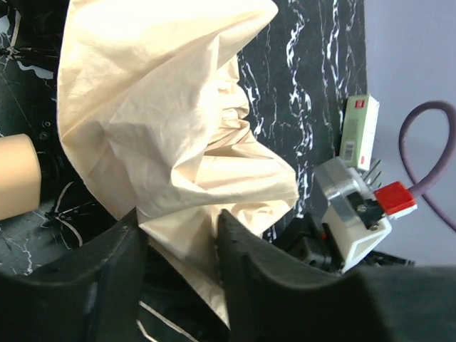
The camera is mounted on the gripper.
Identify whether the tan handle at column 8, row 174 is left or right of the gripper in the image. left
